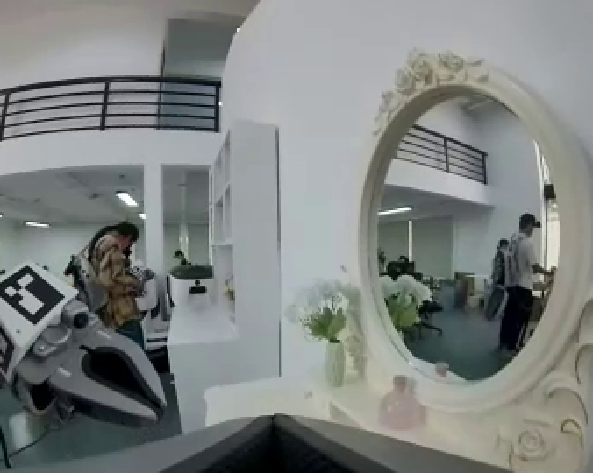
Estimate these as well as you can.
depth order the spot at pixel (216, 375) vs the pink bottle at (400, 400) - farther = the spot at pixel (216, 375)
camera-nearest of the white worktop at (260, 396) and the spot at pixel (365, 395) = the spot at pixel (365, 395)
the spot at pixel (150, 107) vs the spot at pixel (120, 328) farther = the spot at pixel (150, 107)
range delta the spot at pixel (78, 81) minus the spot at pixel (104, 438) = 1.6 m
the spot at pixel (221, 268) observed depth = 2.0 m
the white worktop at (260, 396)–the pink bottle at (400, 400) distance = 0.5 m
